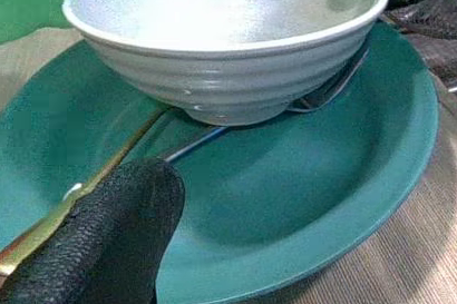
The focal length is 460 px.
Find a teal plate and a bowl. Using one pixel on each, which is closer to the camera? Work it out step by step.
Teal plate: pixel (287, 192), depth ≈ 20.8 cm
Bowl: pixel (227, 32), depth ≈ 26.3 cm
Depths: 20.8 < 26.3
Closer: teal plate
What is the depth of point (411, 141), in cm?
19.6
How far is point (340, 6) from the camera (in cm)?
23.9
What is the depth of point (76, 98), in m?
0.248
